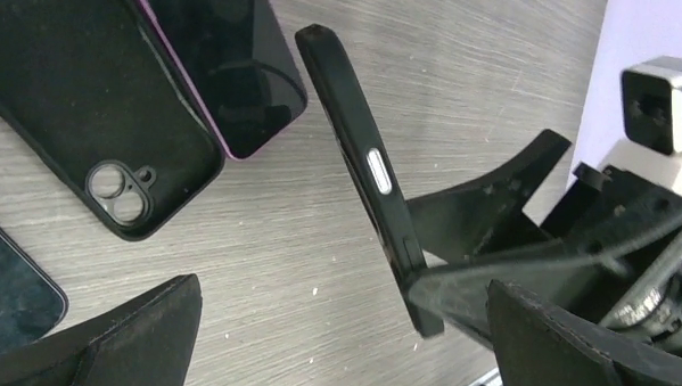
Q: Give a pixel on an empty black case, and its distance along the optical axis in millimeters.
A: 51,76, 222 mm
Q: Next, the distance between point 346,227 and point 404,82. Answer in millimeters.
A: 129 mm.
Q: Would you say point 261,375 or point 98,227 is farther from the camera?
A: Point 261,375.
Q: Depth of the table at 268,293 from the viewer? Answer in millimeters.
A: 347 mm.
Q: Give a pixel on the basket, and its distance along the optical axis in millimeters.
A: I can't see the basket here.
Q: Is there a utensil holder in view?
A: No.
